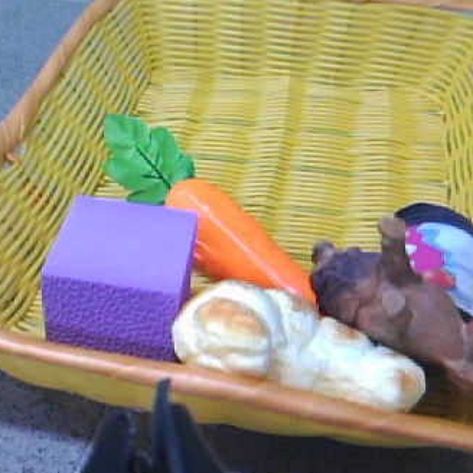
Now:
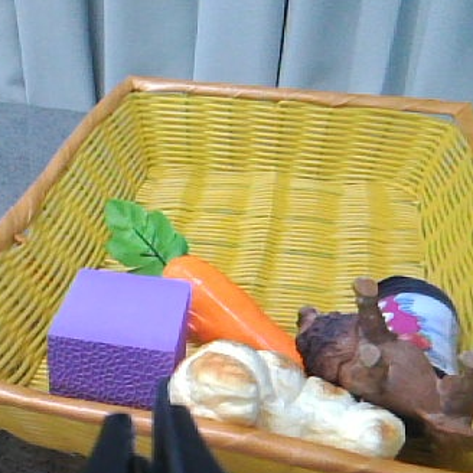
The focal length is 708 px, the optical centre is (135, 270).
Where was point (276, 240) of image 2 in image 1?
[288, 155]
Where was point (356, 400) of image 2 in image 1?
[374, 344]
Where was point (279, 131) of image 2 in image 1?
[295, 30]
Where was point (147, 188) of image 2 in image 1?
[150, 94]
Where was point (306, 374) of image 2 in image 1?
[320, 314]
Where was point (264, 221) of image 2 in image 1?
[276, 133]
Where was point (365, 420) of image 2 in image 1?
[383, 369]
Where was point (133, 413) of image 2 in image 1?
[134, 365]
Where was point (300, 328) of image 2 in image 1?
[315, 263]
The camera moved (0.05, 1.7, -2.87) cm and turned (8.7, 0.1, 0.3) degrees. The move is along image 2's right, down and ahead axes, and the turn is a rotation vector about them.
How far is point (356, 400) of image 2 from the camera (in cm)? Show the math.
Match in image 1: (374, 344)
Lens distortion: small
Corrected for the turn = (374, 344) rotated by (-8.7, -0.1, -0.3) degrees = (380, 454)
Disparity in y = 454 - 400 = 54 px
Pixels from centre = 454 - 270 = 184 px
Depth = (focal length × move down - pixels from centre × move ahead) / disparity = (708 × 1.7 - 184 × (-2.87)) / 54 = (1203.6 - (-528.08)) / 54 = 1731.68 / 54 = 32.1 cm
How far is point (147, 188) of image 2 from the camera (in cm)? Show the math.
Match in image 1: (150, 94)
Lens distortion: small
Corrected for the turn = (150, 94) rotated by (-8.7, -0.1, -0.3) degrees = (148, 205)
Disparity in y = 205 - 188 = 17 px
Pixels from centre = 205 - 270 = -65 px
Depth = (focal length × move down - pixels from centre × move ahead) / disparity = (708 × 1.7 - (-65) × (-2.87)) / 17 = (1203.6 - 186.55) / 17 = 1017.05 / 17 = 59.8 cm
